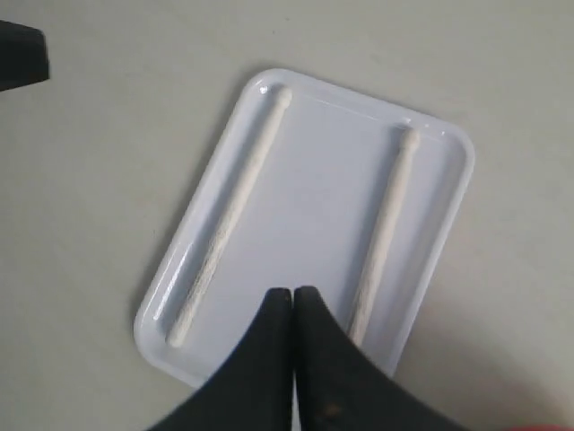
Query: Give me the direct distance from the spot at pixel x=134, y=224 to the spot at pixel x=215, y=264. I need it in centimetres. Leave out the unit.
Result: 8.2
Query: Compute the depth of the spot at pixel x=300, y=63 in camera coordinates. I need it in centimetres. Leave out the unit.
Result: 38.3
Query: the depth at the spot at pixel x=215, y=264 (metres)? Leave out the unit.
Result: 0.359
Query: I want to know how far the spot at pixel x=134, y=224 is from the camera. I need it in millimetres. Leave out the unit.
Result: 379
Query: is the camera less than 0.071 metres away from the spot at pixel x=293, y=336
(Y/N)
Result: N
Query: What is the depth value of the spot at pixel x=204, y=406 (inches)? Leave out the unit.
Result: 2.6
